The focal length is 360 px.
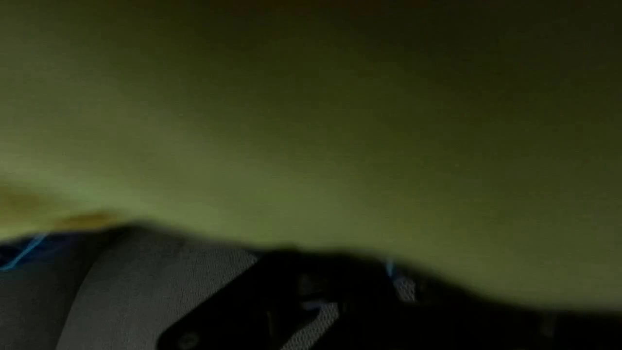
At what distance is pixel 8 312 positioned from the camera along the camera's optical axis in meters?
0.424

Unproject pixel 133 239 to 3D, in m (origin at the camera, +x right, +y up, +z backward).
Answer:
(-0.234, -0.082, -0.464)

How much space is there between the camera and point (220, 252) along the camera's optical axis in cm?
33.0

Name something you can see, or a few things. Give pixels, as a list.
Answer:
- yellow pillow [291,146]

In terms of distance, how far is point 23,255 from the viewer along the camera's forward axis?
36.4cm

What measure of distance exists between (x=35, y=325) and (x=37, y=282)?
51mm

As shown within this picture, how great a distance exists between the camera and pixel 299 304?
0.105 meters

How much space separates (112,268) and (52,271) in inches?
3.77

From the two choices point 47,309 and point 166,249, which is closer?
point 166,249

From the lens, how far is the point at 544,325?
78 mm

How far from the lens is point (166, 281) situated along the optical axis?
36.2cm

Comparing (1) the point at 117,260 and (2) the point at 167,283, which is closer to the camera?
(2) the point at 167,283

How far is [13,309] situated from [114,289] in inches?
5.28

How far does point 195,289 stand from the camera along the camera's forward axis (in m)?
0.324

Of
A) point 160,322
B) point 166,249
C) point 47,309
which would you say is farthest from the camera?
point 47,309

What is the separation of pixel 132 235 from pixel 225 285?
1.458ft

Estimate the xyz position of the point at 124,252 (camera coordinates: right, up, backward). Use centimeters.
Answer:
(-23.9, -9.6, -45.0)

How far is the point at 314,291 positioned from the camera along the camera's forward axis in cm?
9.2
